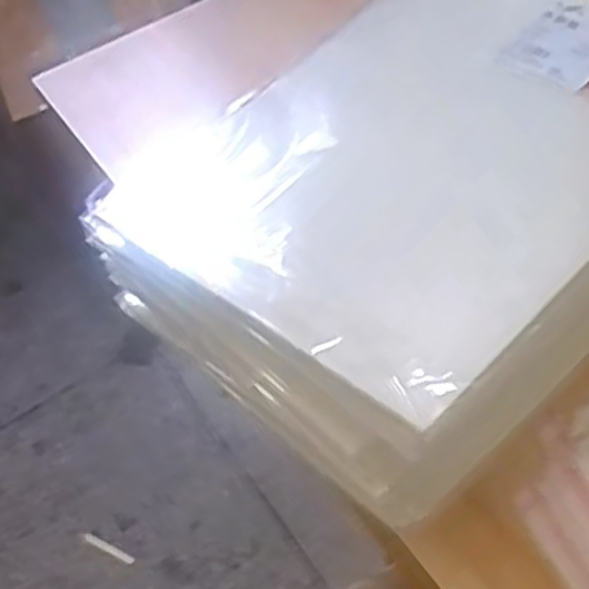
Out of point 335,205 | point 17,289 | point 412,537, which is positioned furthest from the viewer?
point 17,289

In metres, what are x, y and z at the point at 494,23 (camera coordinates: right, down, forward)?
(0.137, -0.184, 0.598)

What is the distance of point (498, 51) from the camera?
0.585 metres

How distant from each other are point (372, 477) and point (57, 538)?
1.109 metres

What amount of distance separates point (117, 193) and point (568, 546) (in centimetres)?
34.9

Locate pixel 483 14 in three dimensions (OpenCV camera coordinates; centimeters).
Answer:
(13.0, -19.2, 60.4)

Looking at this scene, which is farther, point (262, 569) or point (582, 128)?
point (262, 569)

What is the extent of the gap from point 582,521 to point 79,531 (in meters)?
1.103

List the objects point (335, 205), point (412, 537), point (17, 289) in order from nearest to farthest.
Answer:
point (412, 537), point (335, 205), point (17, 289)

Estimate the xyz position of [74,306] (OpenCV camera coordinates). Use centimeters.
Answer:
(-43.2, 2.5, 175.5)

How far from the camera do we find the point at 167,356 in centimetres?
164.4

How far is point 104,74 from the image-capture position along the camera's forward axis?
850mm

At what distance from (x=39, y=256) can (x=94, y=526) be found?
2.073 feet

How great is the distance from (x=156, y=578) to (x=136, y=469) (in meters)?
0.205

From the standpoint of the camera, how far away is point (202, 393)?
62.71 inches

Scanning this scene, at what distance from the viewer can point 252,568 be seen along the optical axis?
1.388m

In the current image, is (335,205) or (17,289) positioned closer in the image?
(335,205)

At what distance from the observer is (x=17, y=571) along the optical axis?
55.42 inches

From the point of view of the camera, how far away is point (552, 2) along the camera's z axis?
0.612m

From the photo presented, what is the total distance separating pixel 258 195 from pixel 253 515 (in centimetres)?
99.0

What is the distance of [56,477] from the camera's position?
1.526 m

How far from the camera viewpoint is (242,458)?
1.488 m

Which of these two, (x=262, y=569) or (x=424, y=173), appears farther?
(x=262, y=569)
